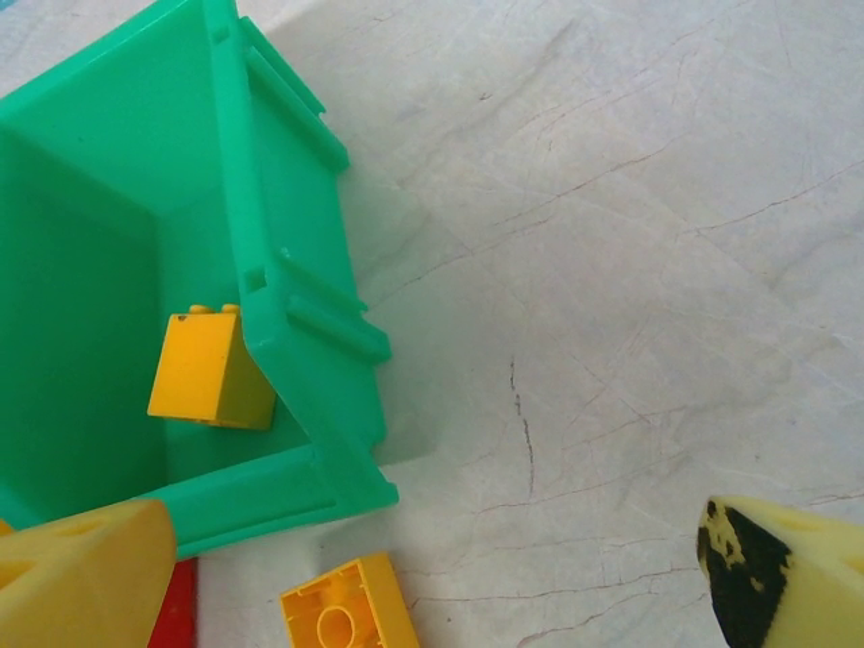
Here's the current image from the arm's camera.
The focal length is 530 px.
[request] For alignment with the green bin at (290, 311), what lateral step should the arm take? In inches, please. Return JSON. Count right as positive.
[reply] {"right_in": -1.4}
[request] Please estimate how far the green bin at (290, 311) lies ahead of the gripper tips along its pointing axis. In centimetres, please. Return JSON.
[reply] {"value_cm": 5.6}
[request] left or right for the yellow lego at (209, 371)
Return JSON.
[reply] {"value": "left"}
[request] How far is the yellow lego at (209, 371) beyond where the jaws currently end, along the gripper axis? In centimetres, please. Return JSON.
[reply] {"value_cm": 9.2}
